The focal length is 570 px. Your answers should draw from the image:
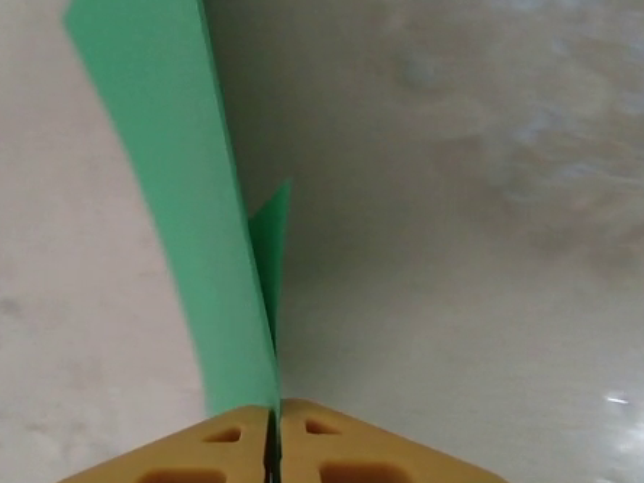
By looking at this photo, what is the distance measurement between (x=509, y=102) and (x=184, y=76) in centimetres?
9.0

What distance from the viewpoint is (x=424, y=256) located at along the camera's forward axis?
5.39 inches

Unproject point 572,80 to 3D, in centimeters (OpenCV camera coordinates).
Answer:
(4.7, -3.1, 11.1)

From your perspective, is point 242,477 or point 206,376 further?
point 206,376

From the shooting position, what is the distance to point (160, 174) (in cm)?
17.6

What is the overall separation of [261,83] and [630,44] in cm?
8.3

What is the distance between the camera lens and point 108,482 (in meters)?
0.066

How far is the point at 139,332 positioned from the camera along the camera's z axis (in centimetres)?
20.4

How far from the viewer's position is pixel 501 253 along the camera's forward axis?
127 millimetres

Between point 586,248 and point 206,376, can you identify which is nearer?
point 586,248

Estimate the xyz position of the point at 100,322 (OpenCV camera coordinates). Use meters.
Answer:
(-0.087, 0.032, 0.216)

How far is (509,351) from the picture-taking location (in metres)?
0.132

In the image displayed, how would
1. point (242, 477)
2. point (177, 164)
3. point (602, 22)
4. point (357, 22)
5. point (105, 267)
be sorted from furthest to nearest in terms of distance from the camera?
point (105, 267) → point (177, 164) → point (357, 22) → point (602, 22) → point (242, 477)

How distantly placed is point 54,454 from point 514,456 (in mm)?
224

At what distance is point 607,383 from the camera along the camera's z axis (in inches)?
4.86

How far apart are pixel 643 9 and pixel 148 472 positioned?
109 millimetres

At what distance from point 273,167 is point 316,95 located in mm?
24

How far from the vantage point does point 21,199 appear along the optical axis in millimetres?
225

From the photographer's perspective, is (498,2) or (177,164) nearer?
(498,2)

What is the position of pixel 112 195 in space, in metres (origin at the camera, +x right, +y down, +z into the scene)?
(-0.074, -0.016, 0.192)

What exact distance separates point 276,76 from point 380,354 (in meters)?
0.077

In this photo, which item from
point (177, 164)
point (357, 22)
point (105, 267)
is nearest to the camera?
point (357, 22)

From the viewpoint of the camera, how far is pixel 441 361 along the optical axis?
14.2 cm
